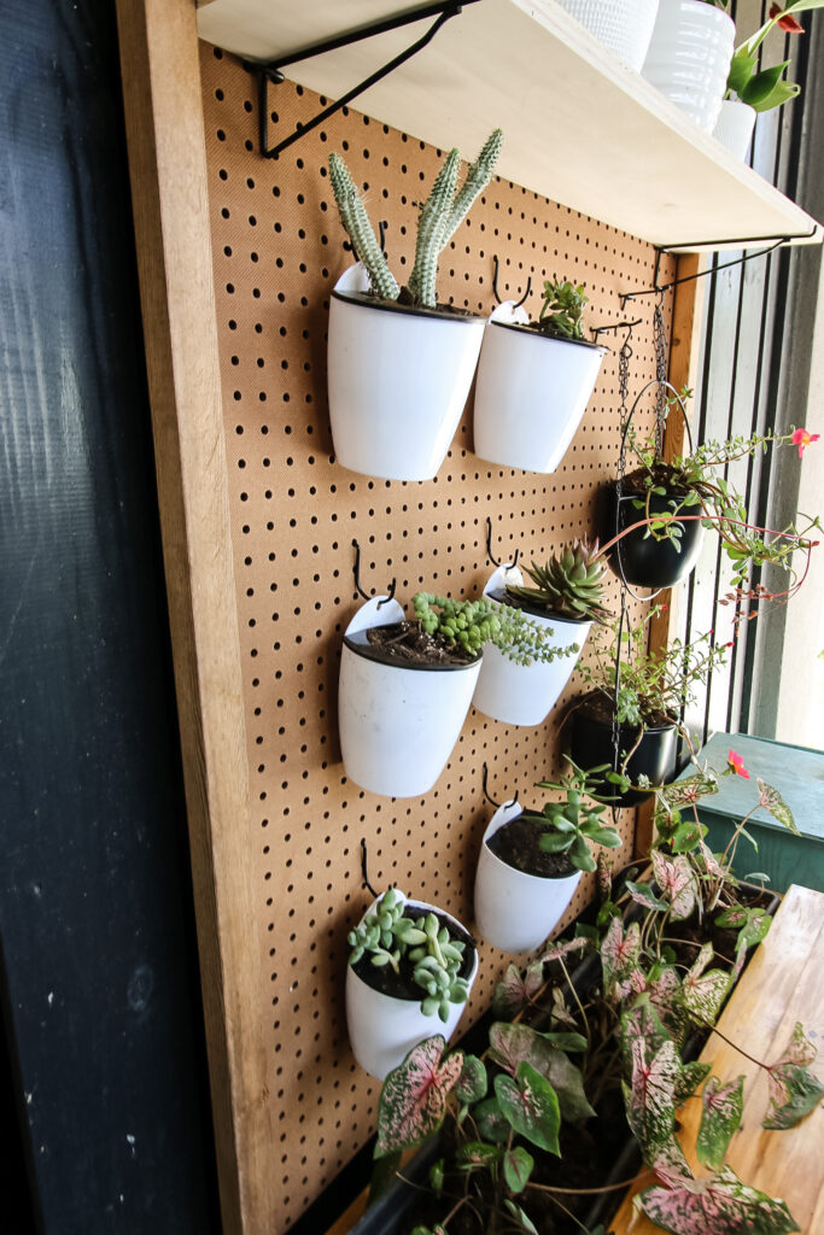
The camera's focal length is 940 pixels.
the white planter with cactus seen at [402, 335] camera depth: 67.1 cm
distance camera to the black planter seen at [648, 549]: 113.0 cm
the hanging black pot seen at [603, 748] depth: 116.5 cm
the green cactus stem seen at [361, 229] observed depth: 69.5 cm
